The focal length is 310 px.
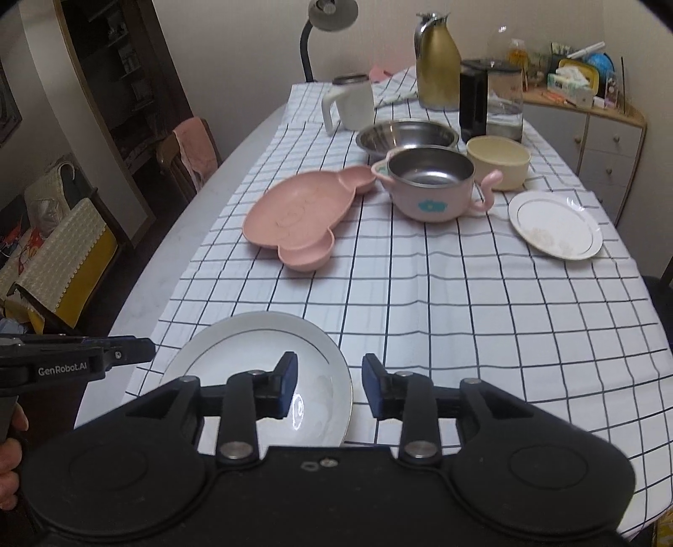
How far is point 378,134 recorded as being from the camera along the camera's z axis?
56.2cm

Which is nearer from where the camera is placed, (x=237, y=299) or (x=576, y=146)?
(x=237, y=299)

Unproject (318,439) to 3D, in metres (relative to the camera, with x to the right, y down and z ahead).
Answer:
(-0.010, 0.132, 0.247)

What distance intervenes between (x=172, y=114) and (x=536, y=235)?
2992mm

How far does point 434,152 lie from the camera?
429 millimetres

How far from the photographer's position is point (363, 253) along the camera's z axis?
405 millimetres

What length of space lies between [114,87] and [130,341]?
12.478ft

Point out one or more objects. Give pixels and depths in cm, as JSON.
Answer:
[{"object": "white plate", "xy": [236, 349], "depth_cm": 32.1}]

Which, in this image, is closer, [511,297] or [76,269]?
[511,297]

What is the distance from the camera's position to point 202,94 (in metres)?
1.128

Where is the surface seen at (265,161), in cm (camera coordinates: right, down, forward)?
(-14.8, -28.5, 66.9)

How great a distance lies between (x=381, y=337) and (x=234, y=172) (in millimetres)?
544

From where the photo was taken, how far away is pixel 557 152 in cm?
77.3

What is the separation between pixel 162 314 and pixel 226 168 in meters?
0.439

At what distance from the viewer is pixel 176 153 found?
1.074 metres

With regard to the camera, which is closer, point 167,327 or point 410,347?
point 410,347

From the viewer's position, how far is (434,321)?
31.6 cm

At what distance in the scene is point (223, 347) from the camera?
0.323 metres
